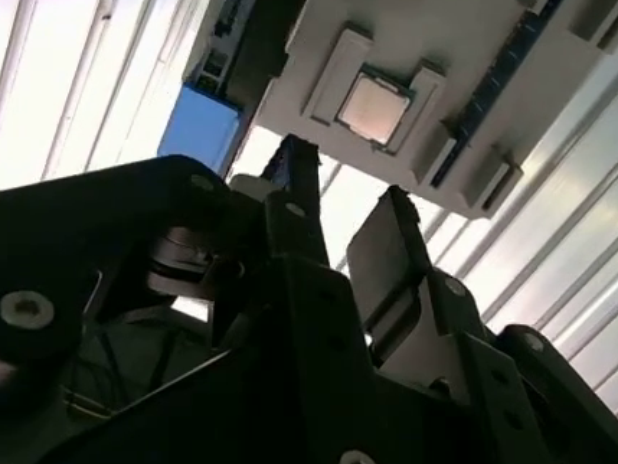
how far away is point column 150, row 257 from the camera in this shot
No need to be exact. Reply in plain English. Point column 150, row 257 sits about 11 centimetres away.
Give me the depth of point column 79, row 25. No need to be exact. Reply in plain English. Roughly 32 centimetres.
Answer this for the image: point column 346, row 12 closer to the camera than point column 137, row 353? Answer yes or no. Yes.
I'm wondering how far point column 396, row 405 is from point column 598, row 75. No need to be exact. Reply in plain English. The distance is about 31 centimetres.
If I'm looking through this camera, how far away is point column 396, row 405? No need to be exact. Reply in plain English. Depth: 9 centimetres.
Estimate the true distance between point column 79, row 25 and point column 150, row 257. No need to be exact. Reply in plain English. Estimated: 27 centimetres.
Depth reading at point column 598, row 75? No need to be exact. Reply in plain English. Approximately 33 centimetres.
